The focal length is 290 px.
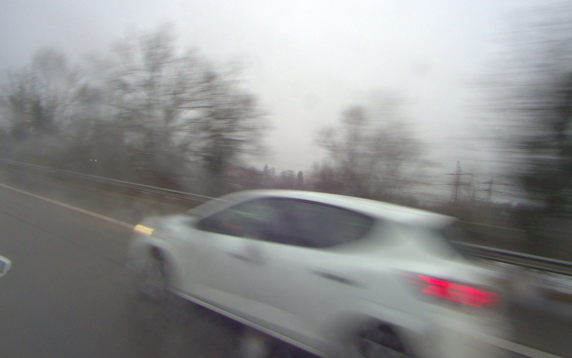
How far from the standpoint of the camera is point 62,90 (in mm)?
32308

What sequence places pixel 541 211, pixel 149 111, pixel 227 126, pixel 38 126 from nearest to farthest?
pixel 541 211, pixel 227 126, pixel 149 111, pixel 38 126

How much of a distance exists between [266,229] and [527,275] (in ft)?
37.9

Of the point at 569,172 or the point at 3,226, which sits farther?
the point at 569,172

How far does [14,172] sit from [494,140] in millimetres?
31733

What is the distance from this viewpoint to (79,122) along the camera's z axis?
27.2 m

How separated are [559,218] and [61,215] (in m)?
15.2

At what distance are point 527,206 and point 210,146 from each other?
16.3 metres

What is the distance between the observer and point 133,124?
21084 mm

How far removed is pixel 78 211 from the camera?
904cm

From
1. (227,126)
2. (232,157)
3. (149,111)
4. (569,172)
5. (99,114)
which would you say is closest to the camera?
(569,172)

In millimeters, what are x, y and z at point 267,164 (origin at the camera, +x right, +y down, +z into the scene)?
(-1384, -1499, 20502)

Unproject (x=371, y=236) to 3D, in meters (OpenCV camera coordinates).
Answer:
(0.65, 0.37, 2.25)

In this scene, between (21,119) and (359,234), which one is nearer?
(359,234)

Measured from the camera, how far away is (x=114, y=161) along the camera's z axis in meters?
29.0

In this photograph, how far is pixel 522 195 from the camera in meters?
10.4

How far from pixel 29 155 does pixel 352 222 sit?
1651 inches

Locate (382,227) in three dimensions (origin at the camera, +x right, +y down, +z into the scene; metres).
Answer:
(0.75, 0.31, 2.32)

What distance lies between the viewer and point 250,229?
10.6ft

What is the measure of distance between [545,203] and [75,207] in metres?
15.8

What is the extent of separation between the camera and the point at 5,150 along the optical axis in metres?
36.0

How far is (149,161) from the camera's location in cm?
2236
